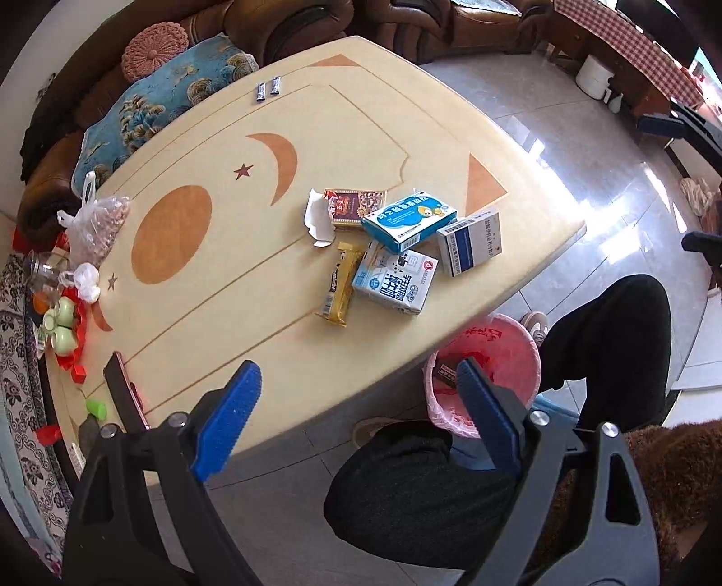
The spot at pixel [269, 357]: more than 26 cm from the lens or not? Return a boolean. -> True
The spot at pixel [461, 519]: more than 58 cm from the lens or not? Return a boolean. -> False
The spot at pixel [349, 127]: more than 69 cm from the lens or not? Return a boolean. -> False
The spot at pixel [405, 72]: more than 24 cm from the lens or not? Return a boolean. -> True
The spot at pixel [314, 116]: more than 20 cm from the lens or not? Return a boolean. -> True
